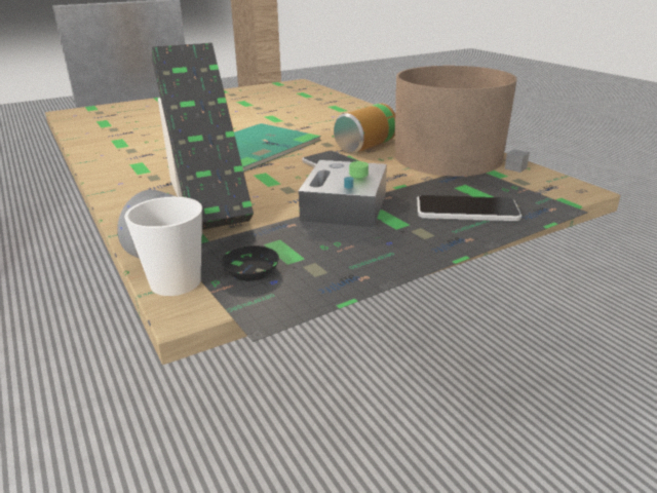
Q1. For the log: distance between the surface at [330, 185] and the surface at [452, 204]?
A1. Approximately 18 centimetres

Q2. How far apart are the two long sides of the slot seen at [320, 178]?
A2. Approximately 2 centimetres

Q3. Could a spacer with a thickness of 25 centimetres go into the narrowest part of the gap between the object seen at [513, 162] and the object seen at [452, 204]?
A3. No

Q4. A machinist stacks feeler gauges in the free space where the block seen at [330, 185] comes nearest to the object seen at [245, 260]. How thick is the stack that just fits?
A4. Approximately 11 centimetres

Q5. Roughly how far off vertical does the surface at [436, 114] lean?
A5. Approximately 1 degree

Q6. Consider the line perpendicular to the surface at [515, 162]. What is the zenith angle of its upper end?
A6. Approximately 89 degrees

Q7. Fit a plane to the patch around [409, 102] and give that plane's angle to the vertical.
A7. Approximately 1 degree

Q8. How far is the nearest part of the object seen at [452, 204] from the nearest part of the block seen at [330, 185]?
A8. Approximately 5 centimetres

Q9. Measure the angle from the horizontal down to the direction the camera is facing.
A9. Approximately 28 degrees

